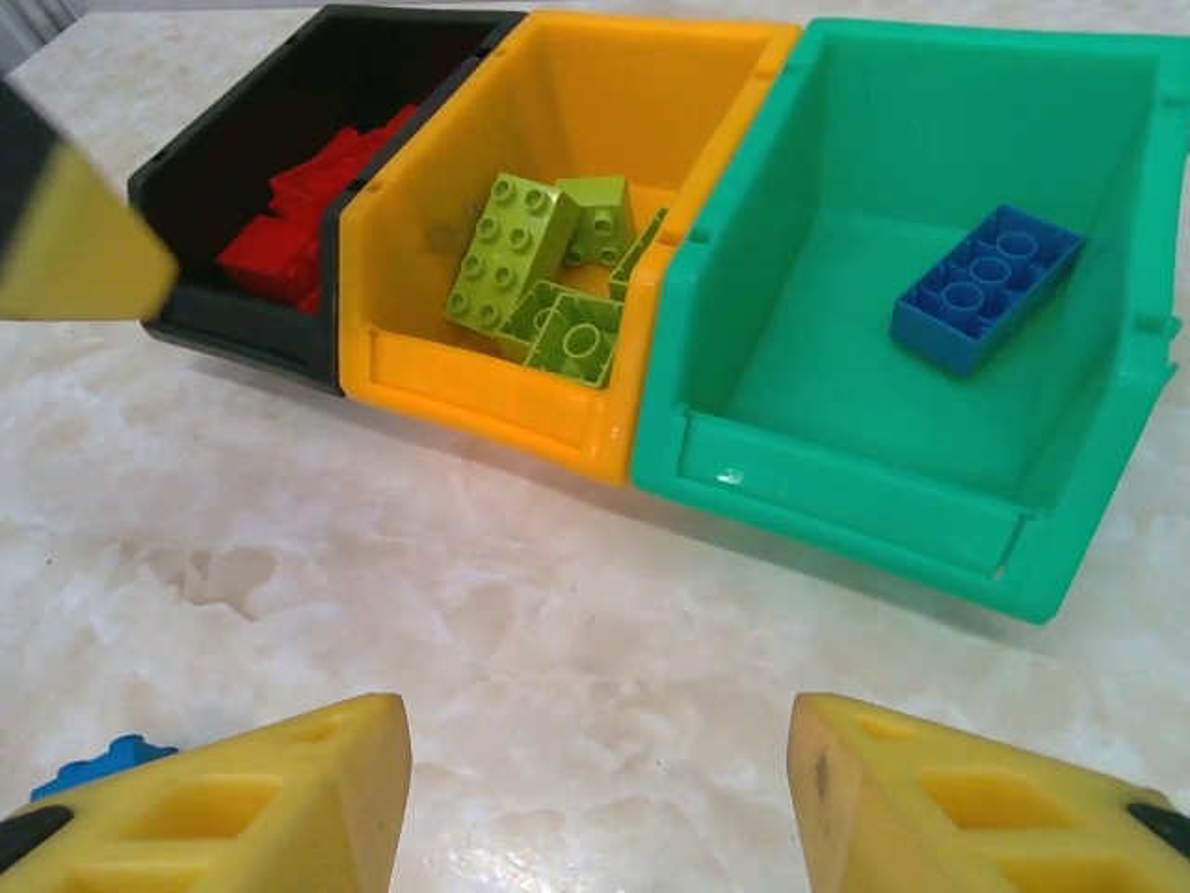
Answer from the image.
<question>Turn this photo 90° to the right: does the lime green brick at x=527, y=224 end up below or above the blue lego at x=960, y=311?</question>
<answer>Above</answer>
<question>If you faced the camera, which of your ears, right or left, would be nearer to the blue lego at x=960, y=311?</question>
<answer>Left</answer>
